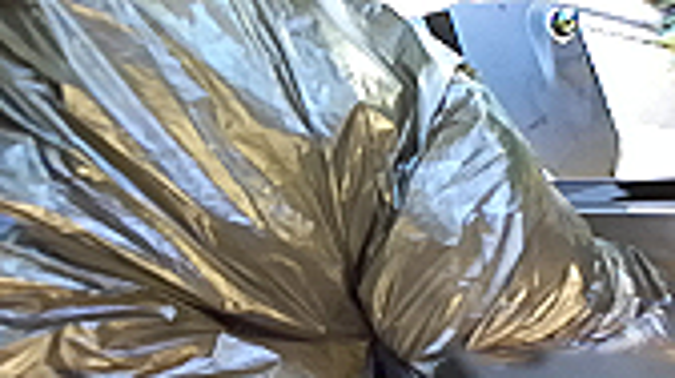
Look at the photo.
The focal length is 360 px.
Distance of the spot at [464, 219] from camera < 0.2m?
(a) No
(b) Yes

(b)

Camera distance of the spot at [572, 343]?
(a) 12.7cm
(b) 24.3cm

(a)

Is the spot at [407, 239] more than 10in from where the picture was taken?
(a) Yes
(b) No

(b)

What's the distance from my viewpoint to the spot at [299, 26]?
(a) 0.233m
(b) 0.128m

(b)

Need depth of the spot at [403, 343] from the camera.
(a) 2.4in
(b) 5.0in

(b)

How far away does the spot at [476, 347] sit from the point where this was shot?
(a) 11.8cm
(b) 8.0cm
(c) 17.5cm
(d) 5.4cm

(a)

